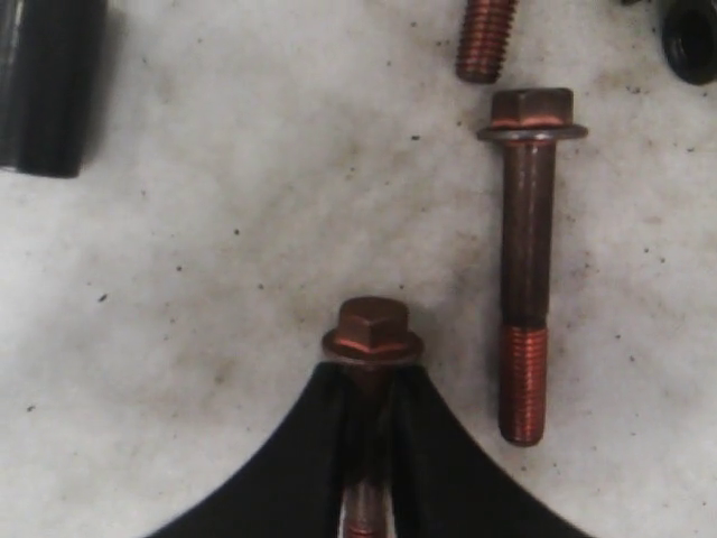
Looking through the camera, the sleeve at (x=45, y=83) is about 94 mm away.
From the viewpoint of this photo, the point at (x=22, y=44) is 91 mm away.
The distance separating the rusty bolt at (x=371, y=331) and the sleeve at (x=45, y=83) is roughly 71 mm.
The distance from the camera to the rusty bolt at (x=371, y=331) is 104 mm.
From the lens, the point at (x=627, y=479) is about 130 mm away.
From the lens, the point at (x=613, y=225) is about 120 mm away.
From the look of it, the point at (x=161, y=196) is 110 mm from the camera.
